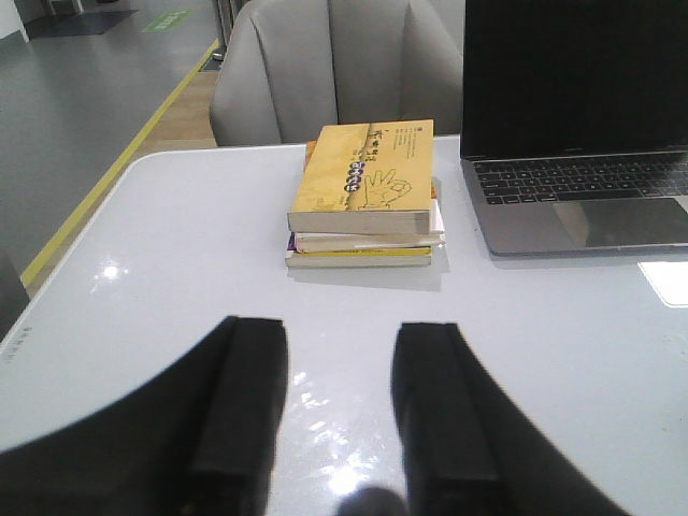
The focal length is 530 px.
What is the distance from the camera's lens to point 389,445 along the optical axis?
38.5 cm

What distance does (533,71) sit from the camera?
2.150ft

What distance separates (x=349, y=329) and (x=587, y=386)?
19.9 cm

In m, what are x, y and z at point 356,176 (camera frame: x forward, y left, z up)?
(0.575, -0.013, 0.062)

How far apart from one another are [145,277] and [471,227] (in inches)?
14.22

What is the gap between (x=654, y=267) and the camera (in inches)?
20.56

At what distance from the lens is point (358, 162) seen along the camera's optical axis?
0.603 meters

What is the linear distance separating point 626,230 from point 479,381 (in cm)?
53.7

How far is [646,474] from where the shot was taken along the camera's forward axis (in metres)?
0.355

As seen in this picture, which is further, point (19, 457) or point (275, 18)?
point (275, 18)

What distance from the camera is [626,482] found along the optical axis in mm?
352

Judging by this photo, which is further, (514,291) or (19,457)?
(514,291)

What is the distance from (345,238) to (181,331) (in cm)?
18.2

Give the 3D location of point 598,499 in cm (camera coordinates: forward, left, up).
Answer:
(6.6, -3.2, -3.3)

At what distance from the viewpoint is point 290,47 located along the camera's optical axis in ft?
3.246

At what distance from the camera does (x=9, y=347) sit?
492 mm

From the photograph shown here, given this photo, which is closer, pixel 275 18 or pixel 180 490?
pixel 180 490
